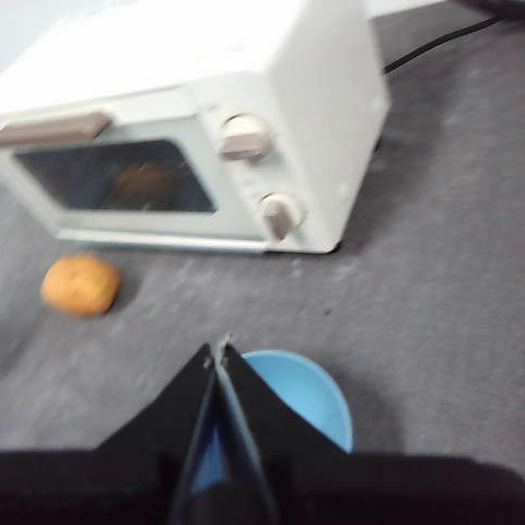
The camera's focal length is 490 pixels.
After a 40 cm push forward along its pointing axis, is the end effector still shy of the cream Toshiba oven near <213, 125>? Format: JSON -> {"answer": false}
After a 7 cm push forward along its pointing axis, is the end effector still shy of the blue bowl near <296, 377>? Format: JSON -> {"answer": true}
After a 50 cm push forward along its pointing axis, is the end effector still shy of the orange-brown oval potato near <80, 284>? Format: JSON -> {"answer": false}
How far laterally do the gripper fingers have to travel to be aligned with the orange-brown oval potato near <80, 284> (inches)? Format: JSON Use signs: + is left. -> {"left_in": 5.3}
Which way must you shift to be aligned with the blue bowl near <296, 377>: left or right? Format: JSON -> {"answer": "right"}
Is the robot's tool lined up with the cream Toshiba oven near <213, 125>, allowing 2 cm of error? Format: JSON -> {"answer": false}
